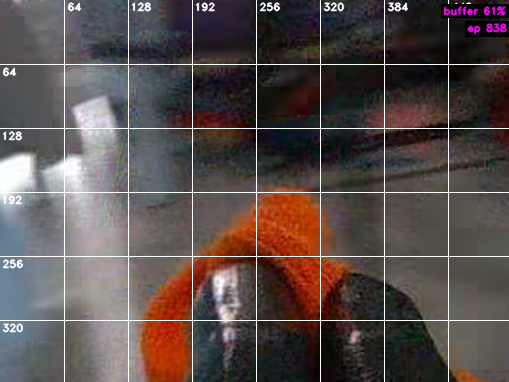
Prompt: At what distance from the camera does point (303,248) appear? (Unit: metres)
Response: 0.090

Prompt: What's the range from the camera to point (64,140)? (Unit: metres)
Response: 0.577

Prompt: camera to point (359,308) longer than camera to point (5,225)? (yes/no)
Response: no

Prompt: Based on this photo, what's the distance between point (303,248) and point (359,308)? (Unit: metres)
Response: 0.015

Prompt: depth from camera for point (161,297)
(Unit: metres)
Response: 0.121

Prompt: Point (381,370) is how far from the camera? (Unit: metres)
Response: 0.068

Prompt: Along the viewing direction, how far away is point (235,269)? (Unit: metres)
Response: 0.086

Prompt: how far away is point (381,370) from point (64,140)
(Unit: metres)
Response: 0.537

